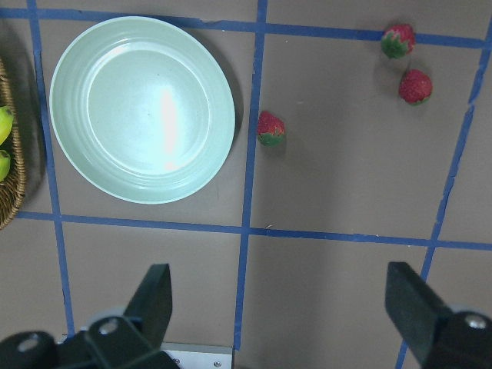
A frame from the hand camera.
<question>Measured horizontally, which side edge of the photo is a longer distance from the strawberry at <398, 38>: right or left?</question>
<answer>left</answer>
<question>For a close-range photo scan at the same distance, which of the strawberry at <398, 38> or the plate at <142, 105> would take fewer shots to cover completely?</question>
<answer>the strawberry</answer>
